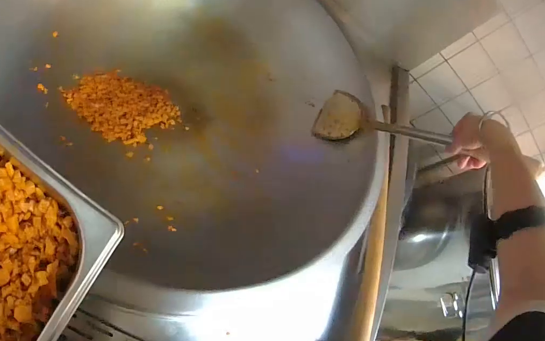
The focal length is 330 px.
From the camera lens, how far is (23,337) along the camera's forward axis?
195mm

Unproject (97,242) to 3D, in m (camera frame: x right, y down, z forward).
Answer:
(-0.135, 0.055, 0.225)

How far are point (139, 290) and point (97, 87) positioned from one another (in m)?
0.446

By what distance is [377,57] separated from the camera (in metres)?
0.991

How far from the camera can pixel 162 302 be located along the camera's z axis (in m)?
0.444

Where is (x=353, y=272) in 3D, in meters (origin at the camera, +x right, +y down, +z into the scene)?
(0.169, 0.202, 0.633)

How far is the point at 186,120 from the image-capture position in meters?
0.771

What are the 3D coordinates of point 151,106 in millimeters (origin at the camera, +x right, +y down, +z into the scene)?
(-276, -152, 715)

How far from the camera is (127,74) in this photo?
71.7 centimetres

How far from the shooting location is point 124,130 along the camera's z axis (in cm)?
65.9

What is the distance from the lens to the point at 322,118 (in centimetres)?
79.3

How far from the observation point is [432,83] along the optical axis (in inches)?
42.76

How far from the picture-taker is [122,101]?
65.0 cm
